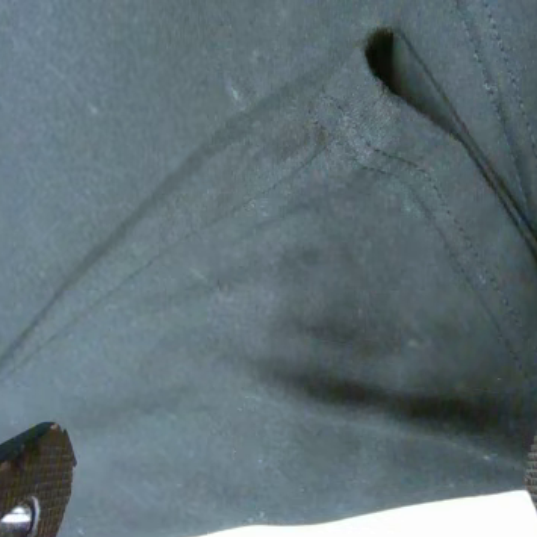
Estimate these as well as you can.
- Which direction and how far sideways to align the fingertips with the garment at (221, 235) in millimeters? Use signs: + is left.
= 27
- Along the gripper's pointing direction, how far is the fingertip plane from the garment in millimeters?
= 88
